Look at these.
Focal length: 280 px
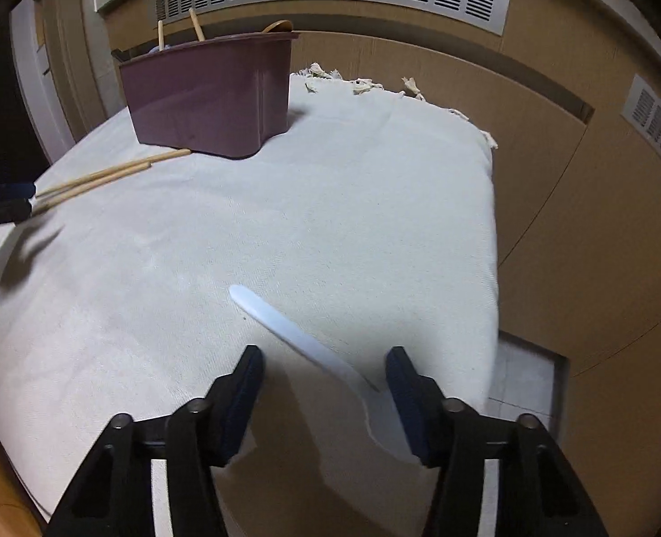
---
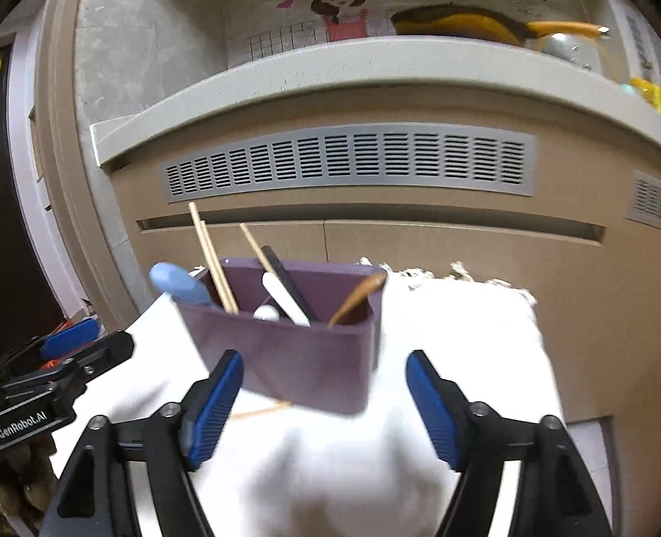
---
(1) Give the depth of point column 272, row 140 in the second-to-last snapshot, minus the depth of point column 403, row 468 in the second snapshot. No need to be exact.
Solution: 62 mm.
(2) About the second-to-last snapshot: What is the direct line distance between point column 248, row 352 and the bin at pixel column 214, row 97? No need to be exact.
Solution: About 186 mm.
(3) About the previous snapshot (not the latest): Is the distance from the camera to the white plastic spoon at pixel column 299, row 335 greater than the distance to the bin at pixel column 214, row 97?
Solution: No.
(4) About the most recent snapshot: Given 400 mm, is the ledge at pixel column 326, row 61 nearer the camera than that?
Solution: Yes.
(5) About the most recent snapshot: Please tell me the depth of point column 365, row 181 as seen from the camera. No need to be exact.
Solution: About 335 mm.
